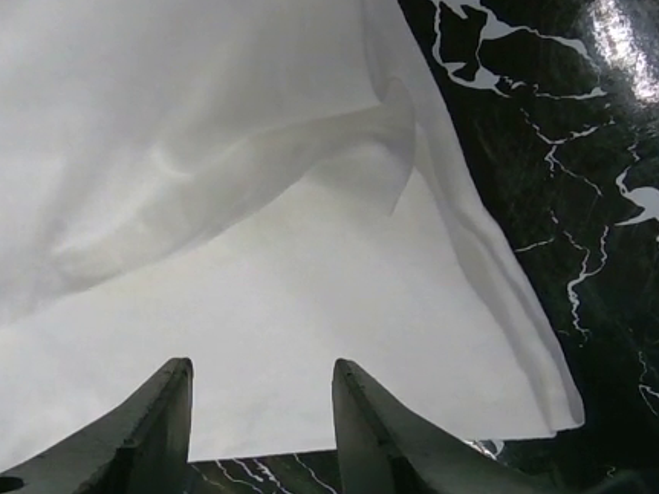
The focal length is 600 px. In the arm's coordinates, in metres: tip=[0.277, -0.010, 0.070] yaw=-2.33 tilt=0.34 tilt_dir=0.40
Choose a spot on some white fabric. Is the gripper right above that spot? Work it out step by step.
White fabric: pixel (130, 144)
Spot straight below the gripper: (320, 230)
Error right in the picture: about -0.061 m
Error up in the picture: about 0.024 m
Picture right, in the arm's axes = (cos(yaw), sin(yaw)) = (cos(-2.33), sin(-2.33)) = (-0.688, -0.725)
Picture up, in the arm's axes = (-sin(yaw), cos(yaw)) = (0.725, -0.688)
Move = error right * picture right + error up * picture up = -0.061 * (-0.688, -0.725) + 0.024 * (0.725, -0.688) = (0.059, 0.028) m
Target = tip + move = (0.277, -0.010) + (0.059, 0.028) = (0.336, 0.018) m
Distance to move = sqrt(0.059^2 + 0.028^2) = 0.065 m
Lined up (within 0.02 m)? 0.065 >= 0.02, so no
